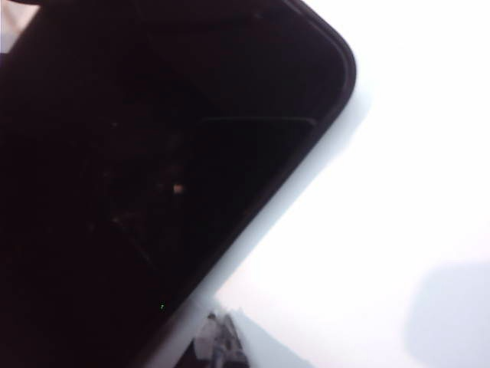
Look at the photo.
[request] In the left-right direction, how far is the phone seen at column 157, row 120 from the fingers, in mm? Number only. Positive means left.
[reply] +22
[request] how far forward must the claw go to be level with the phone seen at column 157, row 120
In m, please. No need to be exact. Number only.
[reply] 0.05
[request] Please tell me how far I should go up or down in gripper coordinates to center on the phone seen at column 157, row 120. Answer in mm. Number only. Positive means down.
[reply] -39
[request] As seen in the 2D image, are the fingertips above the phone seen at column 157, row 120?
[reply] no
